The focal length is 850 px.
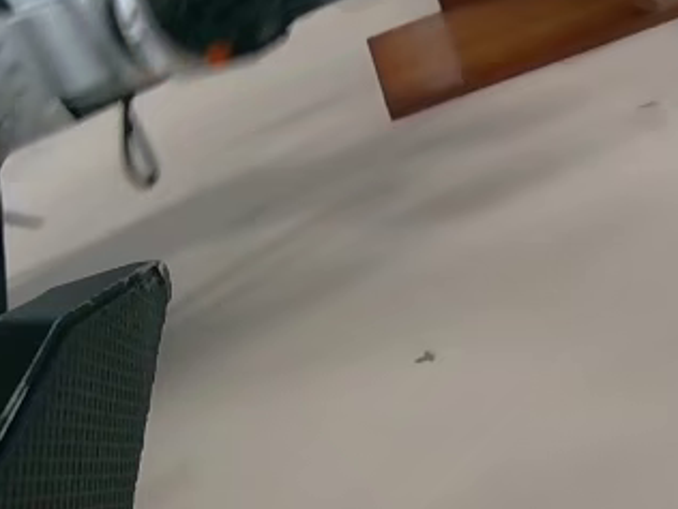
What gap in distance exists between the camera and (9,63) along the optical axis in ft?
1.335

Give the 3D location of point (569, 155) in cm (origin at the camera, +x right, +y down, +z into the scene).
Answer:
(12.4, -5.3, 44.3)

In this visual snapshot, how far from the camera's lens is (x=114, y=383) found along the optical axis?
0.085m

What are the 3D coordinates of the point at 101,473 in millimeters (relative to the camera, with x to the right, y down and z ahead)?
(-22, 20, 80)

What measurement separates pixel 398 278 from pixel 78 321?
0.334 meters

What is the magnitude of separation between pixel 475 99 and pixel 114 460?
48.9 cm

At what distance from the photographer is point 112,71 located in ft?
1.338

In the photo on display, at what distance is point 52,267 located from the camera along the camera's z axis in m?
0.573

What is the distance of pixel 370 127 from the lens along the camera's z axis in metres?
0.567

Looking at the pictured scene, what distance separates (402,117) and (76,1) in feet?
0.766

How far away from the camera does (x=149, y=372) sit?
0.323ft

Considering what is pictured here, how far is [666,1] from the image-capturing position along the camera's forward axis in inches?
21.26

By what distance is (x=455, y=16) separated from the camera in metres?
0.667

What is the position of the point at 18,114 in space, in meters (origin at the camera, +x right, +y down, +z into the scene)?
(-0.156, -0.069, 0.417)

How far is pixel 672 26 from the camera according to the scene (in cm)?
52.6

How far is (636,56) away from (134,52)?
0.305 meters
